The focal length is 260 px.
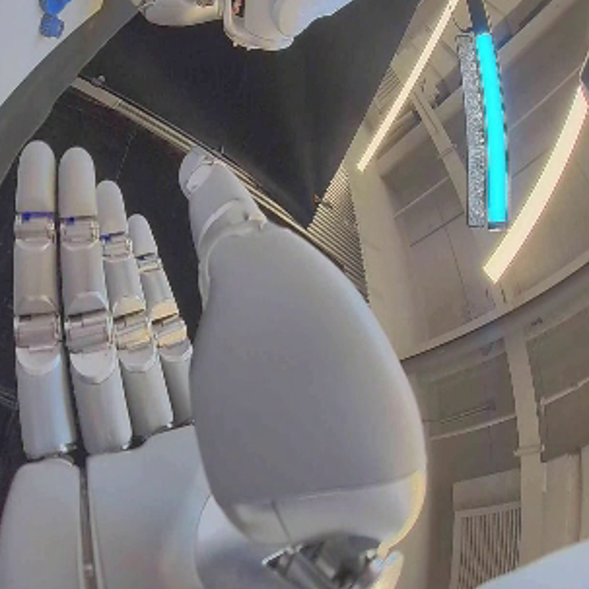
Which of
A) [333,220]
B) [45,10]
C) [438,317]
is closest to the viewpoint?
[45,10]

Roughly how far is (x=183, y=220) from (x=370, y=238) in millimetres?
1700

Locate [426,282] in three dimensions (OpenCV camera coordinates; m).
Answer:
(1.437, -0.078, 2.730)

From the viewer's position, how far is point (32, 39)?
10.7 centimetres

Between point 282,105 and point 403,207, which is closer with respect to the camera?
point 282,105

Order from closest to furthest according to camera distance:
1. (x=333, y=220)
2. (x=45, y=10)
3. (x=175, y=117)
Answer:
(x=45, y=10) < (x=175, y=117) < (x=333, y=220)

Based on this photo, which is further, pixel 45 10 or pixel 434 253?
pixel 434 253

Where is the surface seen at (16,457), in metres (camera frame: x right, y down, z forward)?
(-0.697, 0.388, 0.381)

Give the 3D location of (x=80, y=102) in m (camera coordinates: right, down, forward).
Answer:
(-0.648, -0.495, 0.541)

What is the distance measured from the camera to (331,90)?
1.135 m

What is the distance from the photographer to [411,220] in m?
3.034

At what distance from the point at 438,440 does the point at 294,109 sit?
2440mm

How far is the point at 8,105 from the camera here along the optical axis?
4.69 inches

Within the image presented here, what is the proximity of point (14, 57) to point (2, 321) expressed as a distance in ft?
2.093

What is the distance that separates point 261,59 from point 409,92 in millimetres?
1922

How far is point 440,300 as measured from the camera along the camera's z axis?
8.485 feet

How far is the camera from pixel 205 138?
98.5cm

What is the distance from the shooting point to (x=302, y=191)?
1.362 meters

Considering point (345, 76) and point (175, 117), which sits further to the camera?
point (345, 76)

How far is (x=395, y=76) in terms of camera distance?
2.924 metres

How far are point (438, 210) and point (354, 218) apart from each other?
1.577 meters

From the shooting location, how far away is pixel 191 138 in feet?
2.988

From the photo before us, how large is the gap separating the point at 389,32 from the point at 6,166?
5.185 ft
